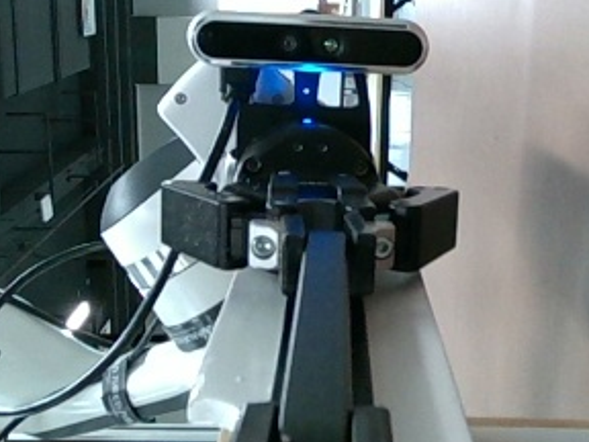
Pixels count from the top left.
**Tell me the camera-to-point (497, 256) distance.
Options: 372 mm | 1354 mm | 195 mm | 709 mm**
709 mm

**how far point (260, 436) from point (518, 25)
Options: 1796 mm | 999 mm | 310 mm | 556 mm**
556 mm

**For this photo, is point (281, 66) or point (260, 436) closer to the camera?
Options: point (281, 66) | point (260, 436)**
point (260, 436)

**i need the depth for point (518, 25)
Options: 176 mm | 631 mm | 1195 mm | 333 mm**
631 mm

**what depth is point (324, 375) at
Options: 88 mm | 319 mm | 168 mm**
168 mm

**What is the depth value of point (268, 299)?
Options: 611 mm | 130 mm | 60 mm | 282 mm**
282 mm

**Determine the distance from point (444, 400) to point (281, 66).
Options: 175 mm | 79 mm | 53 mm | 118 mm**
175 mm

